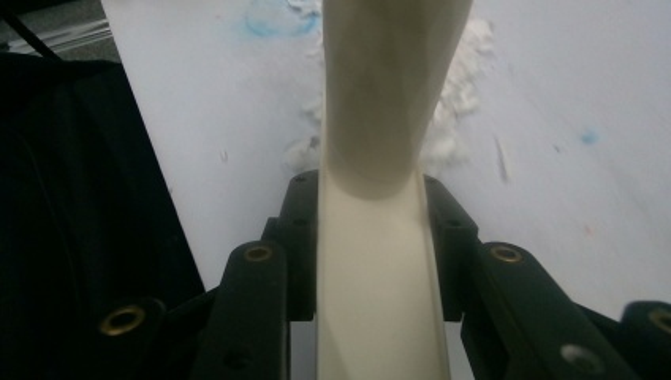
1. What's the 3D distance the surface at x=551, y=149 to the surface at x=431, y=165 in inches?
around 2.9 in
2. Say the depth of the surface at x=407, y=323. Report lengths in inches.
around 2.8 in
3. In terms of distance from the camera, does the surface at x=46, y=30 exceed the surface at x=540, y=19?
yes
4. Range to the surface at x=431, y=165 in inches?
around 7.4 in
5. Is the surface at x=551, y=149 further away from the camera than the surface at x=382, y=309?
yes
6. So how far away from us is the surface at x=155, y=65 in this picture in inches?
around 8.4 in
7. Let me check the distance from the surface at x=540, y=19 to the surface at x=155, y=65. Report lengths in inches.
around 10.3 in
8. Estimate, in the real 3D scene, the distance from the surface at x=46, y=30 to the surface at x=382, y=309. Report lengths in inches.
around 56.1 in
